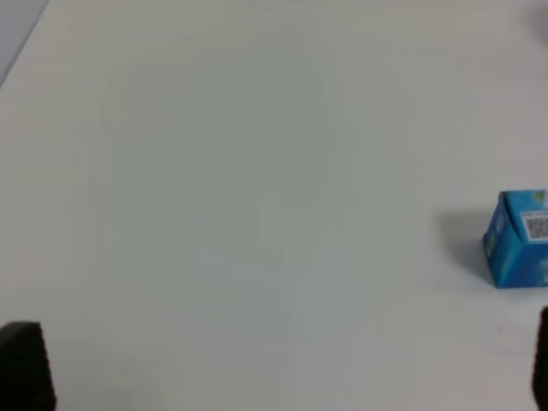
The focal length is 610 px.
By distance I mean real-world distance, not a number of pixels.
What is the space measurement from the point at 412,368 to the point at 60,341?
0.220 m

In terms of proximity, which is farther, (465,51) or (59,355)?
(465,51)

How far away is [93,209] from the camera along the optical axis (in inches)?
17.94

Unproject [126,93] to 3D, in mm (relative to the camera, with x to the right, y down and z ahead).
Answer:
(-132, -100, 539)

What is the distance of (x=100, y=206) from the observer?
1.502 feet

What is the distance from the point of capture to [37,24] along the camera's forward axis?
1.994ft

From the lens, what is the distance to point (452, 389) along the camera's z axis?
36.6 cm

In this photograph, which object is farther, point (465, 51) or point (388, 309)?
point (465, 51)

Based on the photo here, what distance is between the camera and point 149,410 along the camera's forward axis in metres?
0.359

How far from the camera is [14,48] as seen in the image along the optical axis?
0.574 metres

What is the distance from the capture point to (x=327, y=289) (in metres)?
0.411

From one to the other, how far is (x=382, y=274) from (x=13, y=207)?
0.277 metres

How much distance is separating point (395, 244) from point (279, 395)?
0.137 meters

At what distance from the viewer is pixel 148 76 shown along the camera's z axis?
1.817ft

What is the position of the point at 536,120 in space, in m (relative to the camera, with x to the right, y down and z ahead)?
(0.217, -0.070, 0.512)

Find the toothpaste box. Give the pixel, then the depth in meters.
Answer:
(535,236), 0.371 meters

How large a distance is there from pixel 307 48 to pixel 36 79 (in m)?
0.253
